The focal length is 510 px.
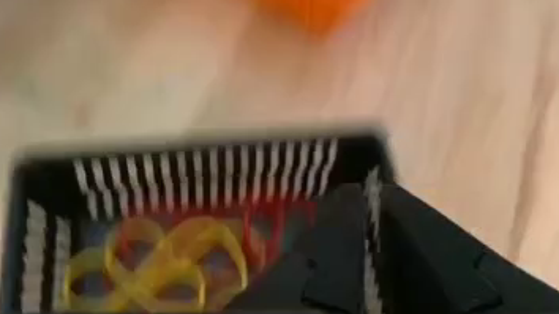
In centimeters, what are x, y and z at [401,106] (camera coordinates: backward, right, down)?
(-32.2, 7.9, -3.2)

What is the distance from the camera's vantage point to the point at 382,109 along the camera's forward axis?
31.9 cm

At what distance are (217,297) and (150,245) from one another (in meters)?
0.041

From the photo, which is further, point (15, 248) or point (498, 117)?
point (498, 117)

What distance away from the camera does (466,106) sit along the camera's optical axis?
0.329m

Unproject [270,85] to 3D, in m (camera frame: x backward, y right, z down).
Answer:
(-0.314, -0.005, -0.044)

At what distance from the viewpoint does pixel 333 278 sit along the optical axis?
0.067 metres

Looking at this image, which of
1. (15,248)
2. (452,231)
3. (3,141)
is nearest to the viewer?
(452,231)

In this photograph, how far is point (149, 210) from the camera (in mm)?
259

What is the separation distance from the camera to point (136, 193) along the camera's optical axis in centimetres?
24.9

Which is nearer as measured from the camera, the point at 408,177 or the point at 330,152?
the point at 330,152

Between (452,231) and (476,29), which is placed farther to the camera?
(476,29)

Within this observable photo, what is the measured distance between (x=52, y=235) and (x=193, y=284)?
2.60 inches

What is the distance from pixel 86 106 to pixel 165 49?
57 millimetres

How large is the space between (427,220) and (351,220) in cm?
1.3

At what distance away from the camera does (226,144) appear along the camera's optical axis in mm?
238

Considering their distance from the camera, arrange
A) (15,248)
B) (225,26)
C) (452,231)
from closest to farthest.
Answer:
(452,231) < (15,248) < (225,26)

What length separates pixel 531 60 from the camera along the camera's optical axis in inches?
13.94

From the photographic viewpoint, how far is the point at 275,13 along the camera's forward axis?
13.26 inches

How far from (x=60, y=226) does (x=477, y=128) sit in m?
0.246

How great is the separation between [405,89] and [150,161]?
173 millimetres

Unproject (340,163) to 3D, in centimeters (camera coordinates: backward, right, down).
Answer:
(-25.1, 3.0, 0.3)

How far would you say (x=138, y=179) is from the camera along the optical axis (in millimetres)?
242
